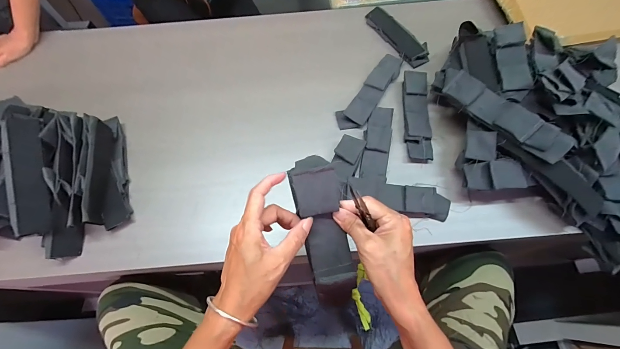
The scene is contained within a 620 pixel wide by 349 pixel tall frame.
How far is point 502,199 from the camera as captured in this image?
1.535 ft

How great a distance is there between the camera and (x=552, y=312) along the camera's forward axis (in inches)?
41.68

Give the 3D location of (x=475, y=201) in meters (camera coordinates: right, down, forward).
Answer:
(0.283, 0.047, 0.469)

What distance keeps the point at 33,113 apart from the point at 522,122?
2.727ft

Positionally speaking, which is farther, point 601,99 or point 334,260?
point 601,99

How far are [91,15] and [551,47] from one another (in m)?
2.132

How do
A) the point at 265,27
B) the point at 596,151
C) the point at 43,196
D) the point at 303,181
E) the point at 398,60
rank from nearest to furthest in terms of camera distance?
the point at 303,181
the point at 596,151
the point at 43,196
the point at 398,60
the point at 265,27

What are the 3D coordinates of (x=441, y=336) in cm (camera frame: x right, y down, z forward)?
(12.4, 15.4, 26.0)

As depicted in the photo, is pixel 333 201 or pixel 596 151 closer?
pixel 333 201

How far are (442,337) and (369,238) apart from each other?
11.3 cm

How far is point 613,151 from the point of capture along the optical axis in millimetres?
403

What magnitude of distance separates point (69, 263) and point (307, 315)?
0.821 m

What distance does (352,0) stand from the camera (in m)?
0.705

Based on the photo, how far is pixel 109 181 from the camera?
1.554 ft

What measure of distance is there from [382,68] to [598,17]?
55.5 cm

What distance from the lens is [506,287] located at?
436 mm

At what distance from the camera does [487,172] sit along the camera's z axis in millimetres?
439

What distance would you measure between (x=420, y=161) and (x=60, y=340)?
0.952 metres

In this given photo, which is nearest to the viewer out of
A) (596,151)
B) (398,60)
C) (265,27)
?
(596,151)

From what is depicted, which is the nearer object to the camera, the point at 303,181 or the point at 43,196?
the point at 303,181

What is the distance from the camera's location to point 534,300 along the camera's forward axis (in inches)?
44.22

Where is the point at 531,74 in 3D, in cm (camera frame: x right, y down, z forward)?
(37.5, -17.0, 46.7)

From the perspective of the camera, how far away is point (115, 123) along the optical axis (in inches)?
21.14
